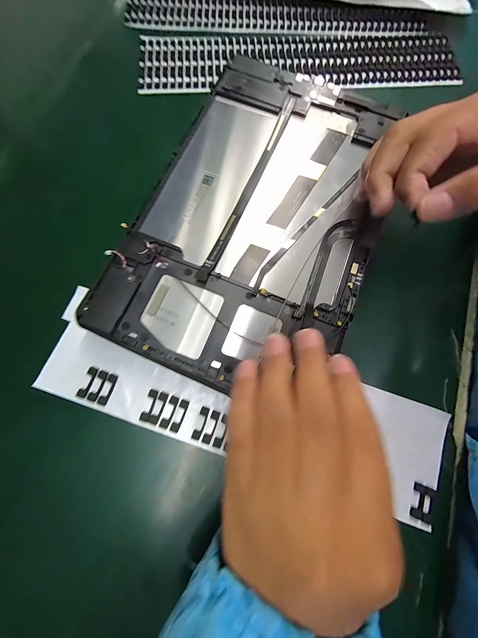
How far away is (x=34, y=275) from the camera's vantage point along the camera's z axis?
1.354 feet

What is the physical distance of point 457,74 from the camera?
0.23 metres

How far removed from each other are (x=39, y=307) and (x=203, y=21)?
0.44 meters

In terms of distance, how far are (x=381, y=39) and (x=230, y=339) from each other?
0.34m

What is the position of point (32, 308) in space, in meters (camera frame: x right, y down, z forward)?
(-0.342, -0.018, 0.397)

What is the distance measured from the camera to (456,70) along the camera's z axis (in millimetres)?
233

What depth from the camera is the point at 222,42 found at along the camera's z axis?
23.1 centimetres

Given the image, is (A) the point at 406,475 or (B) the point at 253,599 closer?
(B) the point at 253,599

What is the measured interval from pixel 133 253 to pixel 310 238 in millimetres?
114

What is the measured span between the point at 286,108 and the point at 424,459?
0.26 meters

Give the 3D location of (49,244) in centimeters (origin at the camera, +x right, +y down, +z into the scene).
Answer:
(-34.0, -13.5, 43.1)

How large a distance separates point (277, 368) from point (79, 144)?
535 mm

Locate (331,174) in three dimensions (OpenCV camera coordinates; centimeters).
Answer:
(6.6, -10.3, 17.2)

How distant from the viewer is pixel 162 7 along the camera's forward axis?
241 millimetres

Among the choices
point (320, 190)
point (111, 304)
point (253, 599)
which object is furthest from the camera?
point (320, 190)

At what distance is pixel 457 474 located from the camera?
0.503 ft

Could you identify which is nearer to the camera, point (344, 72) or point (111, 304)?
point (111, 304)

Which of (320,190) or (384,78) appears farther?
(384,78)

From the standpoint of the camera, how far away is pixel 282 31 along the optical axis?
0.792 ft

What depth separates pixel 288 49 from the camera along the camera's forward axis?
23.3 cm

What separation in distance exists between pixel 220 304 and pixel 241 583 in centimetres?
12.2

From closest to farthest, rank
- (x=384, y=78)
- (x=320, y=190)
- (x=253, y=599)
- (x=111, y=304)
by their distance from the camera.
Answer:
(x=253, y=599) < (x=111, y=304) < (x=320, y=190) < (x=384, y=78)

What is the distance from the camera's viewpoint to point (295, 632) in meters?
0.08
